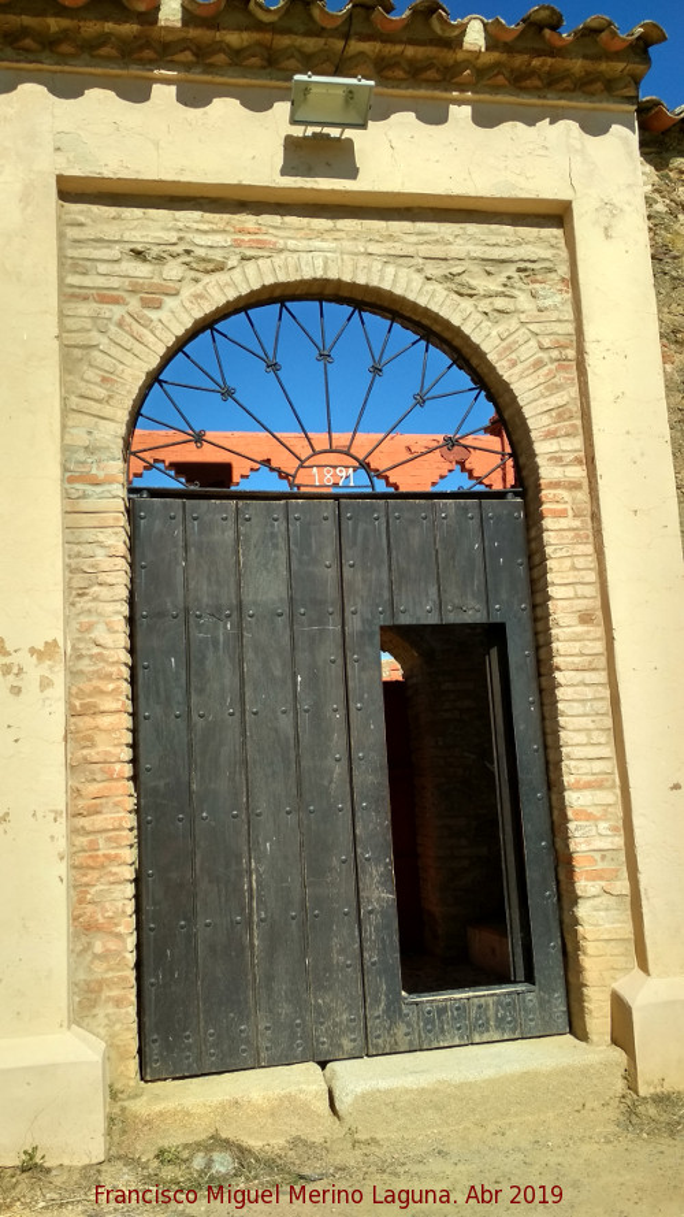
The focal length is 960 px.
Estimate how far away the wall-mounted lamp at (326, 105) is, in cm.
428.1
